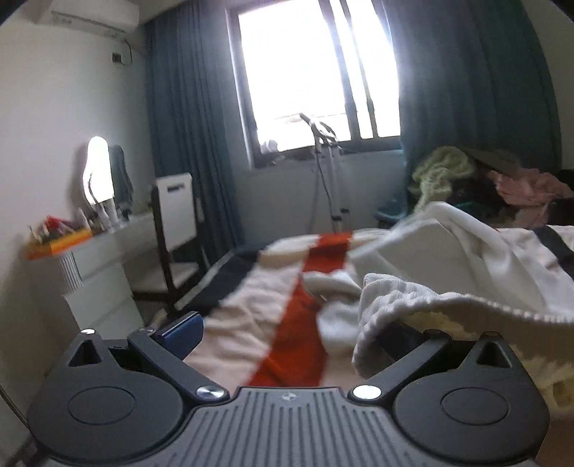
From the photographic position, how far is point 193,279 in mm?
1491

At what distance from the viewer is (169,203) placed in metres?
1.221

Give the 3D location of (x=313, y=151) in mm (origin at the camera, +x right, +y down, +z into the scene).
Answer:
(161, -693, 1764)

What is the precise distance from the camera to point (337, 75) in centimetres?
161.3

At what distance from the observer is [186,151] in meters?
1.767

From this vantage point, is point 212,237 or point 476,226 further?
point 212,237

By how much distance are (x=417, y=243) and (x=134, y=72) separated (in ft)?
7.434

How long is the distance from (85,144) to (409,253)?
1754 millimetres

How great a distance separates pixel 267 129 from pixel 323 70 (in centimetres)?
62.6

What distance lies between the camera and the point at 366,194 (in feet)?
5.553

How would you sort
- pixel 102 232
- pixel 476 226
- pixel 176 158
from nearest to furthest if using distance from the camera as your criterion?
pixel 476 226 < pixel 102 232 < pixel 176 158

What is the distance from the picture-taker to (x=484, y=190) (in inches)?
43.31

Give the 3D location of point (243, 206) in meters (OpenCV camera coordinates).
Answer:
(-0.345, -0.330, 1.940)

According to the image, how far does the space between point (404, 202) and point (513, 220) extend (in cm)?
67.2

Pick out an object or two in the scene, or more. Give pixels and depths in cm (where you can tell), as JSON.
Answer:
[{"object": "window", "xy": [316, 71]}, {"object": "white garment", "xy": [448, 258], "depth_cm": 37.5}]

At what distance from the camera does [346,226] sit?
1749 mm

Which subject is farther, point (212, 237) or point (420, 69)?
point (212, 237)

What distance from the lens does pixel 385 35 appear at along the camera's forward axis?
1324 millimetres
